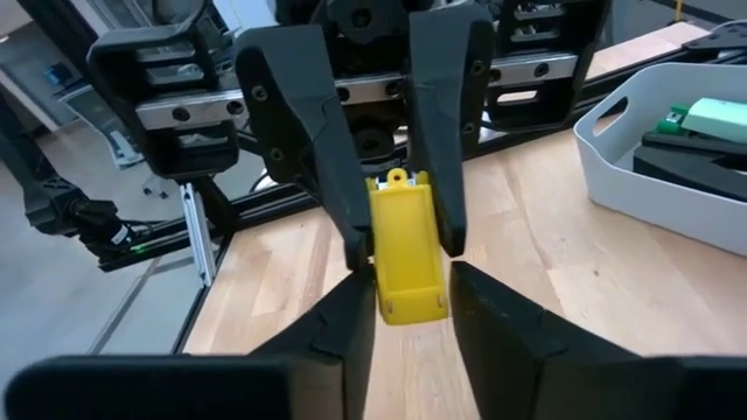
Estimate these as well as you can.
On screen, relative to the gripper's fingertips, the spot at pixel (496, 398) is lower.
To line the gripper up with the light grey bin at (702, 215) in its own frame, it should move 24 cm right and 5 cm down.
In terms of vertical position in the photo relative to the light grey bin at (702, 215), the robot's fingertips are further down.
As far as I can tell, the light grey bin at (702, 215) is 28 cm from the camera.
